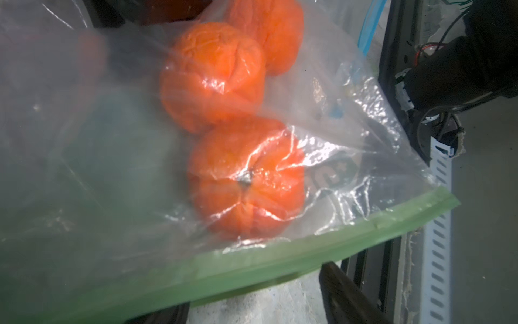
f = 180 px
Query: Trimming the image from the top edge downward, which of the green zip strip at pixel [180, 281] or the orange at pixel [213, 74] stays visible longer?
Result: the green zip strip
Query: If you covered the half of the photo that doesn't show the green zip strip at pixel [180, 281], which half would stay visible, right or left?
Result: left
